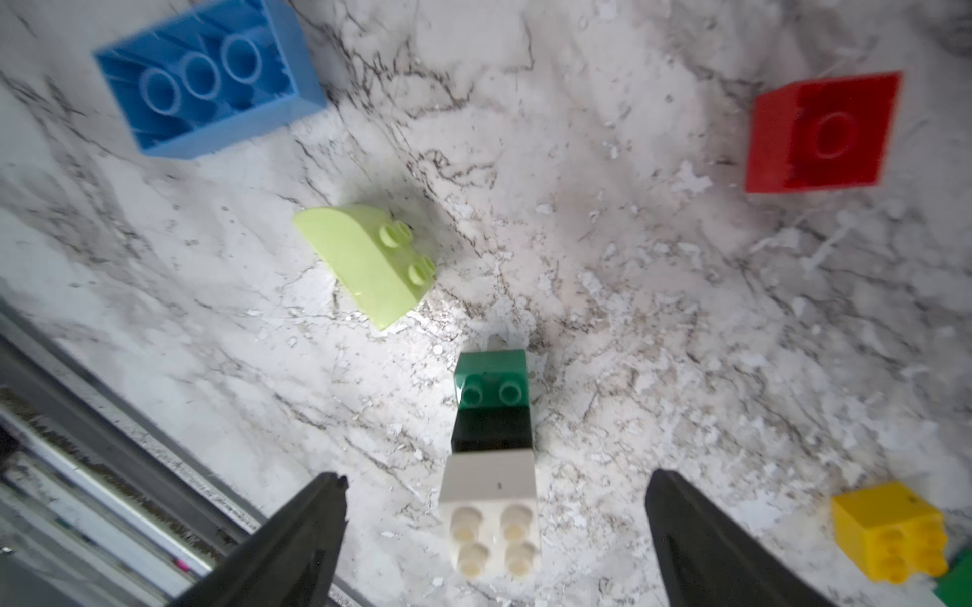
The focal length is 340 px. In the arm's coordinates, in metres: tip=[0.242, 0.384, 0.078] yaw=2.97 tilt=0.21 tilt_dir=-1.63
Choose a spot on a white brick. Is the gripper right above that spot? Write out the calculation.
White brick: at (492, 488)
Spot straight below the gripper: (493, 401)
Error right in the picture ≈ 0.001 m
Error up in the picture ≈ -0.009 m
Picture right, in the arm's axes = (cos(yaw), sin(yaw)) = (cos(2.97), sin(2.97)) = (-0.985, 0.171)
Picture up, in the arm's axes = (-sin(yaw), cos(yaw)) = (-0.171, -0.985)
Move = error right * picture right + error up * picture up = 0.001 * (-0.985, 0.171) + (-0.009) * (-0.171, -0.985) = (0.001, 0.009) m
Goal = tip + move = (0.242, 0.384) + (0.001, 0.009) = (0.243, 0.393) m
Length of the move = sqrt(0.001^2 + 0.009^2) = 0.009 m
Lined up (within 0.02 m)? 0.009 < 0.02, so yes
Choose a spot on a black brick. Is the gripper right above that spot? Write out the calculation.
Black brick: at (492, 434)
Spot straight below the gripper: (493, 401)
Error right in the picture ≈ 0.000 m
Error up in the picture ≈ -0.007 m
Picture right, in the arm's axes = (cos(yaw), sin(yaw)) = (cos(2.97), sin(2.97)) = (-0.985, 0.171)
Picture up, in the arm's axes = (-sin(yaw), cos(yaw)) = (-0.171, -0.985)
Move = error right * picture right + error up * picture up = 0.000 * (-0.985, 0.171) + (-0.007) * (-0.171, -0.985) = (0.001, 0.007) m
Goal = tip + move = (0.242, 0.384) + (0.001, 0.007) = (0.243, 0.391) m
Length of the move = sqrt(0.001^2 + 0.007^2) = 0.007 m
Lined up (within 0.02 m)? 0.007 < 0.02, so yes
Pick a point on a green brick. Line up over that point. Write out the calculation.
Green brick: at (492, 375)
Spot straight below the gripper: (493, 401)
Error right in the picture ≈ -0.001 m
Error up in the picture ≈ 0.009 m
Picture right, in the arm's axes = (cos(yaw), sin(yaw)) = (cos(2.97), sin(2.97)) = (-0.985, 0.171)
Picture up, in the arm's axes = (-sin(yaw), cos(yaw)) = (-0.171, -0.985)
Move = error right * picture right + error up * picture up = -0.001 * (-0.985, 0.171) + 0.009 * (-0.171, -0.985) = (-0.001, -0.009) m
Goal = tip + move = (0.242, 0.384) + (-0.001, -0.009) = (0.241, 0.375) m
Length of the move = sqrt((-0.001)^2 + (-0.009)^2) = 0.009 m
Lined up to begin with (within 0.02 m)? 0.009 < 0.02, so yes
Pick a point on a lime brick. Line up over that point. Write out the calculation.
Lime brick: at (363, 262)
Spot straight below the gripper: (493, 401)
Error right in the picture ≈ -0.046 m
Error up in the picture ≈ 0.054 m
Picture right, in the arm's axes = (cos(yaw), sin(yaw)) = (cos(2.97), sin(2.97)) = (-0.985, 0.171)
Picture up, in the arm's axes = (-sin(yaw), cos(yaw)) = (-0.171, -0.985)
Move = error right * picture right + error up * picture up = -0.046 * (-0.985, 0.171) + 0.054 * (-0.171, -0.985) = (0.036, -0.061) m
Goal = tip + move = (0.242, 0.384) + (0.036, -0.061) = (0.278, 0.323) m
Length of the move = sqrt(0.036^2 + (-0.061)^2) = 0.071 m
Lined up to begin with (within 0.02 m)? 0.071 >= 0.02, so no
